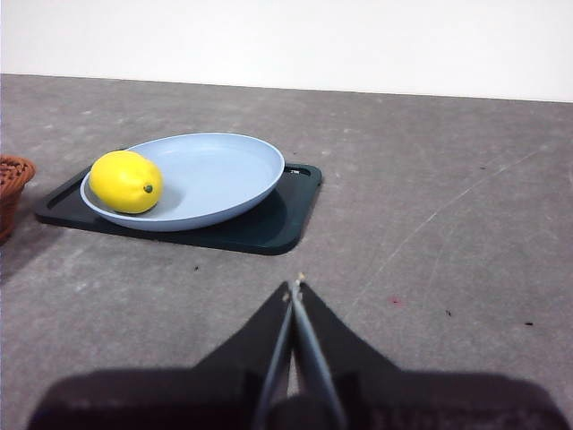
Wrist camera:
In millimeters, what is the displacement from the camera's optical center to the lemon? Use the axes x forward, y right, z up. -> [353, -146, 28]
